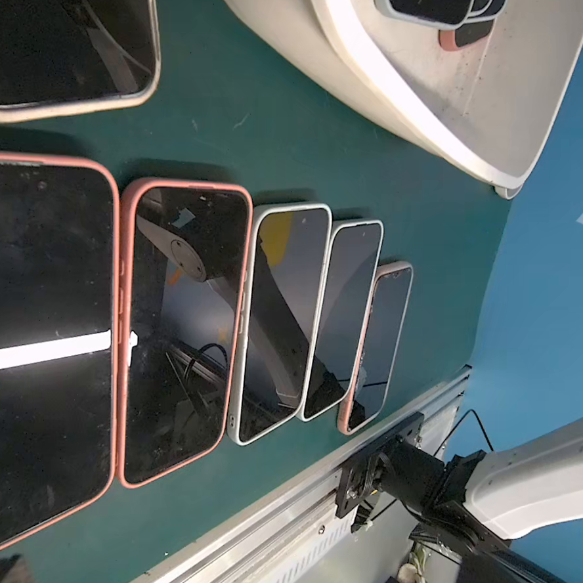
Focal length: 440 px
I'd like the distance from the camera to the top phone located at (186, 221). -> 205mm
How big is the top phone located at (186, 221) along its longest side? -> 150mm
